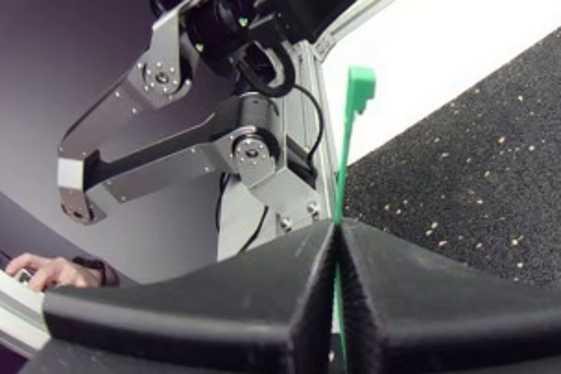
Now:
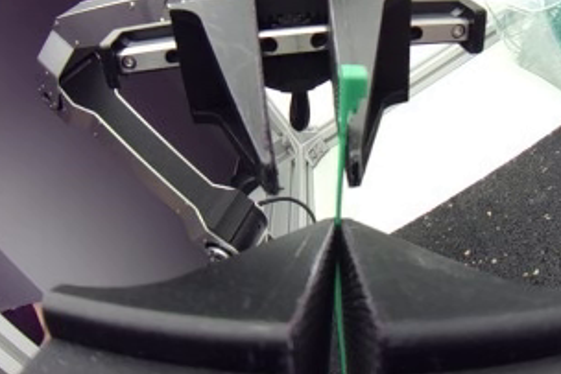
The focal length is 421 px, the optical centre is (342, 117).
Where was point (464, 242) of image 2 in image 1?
[497, 129]
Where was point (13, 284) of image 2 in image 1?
[27, 230]
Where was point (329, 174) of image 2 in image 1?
[340, 68]
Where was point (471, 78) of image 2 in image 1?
out of view
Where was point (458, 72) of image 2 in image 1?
out of view
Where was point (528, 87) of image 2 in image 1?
out of view
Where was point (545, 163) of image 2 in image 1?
out of view
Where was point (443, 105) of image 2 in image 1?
out of view
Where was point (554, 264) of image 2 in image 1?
out of view
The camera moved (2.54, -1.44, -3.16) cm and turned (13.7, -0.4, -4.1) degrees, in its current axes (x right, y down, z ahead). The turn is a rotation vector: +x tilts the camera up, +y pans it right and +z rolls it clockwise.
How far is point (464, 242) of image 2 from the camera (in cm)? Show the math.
Match in image 1: (497, 129)
Lens distortion: too large to triangulate
Depth by eye ≈ 42.1 cm
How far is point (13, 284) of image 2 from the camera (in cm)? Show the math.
Match in image 1: (27, 230)
Lens distortion: too large to triangulate
Depth by eye ≈ 95.8 cm
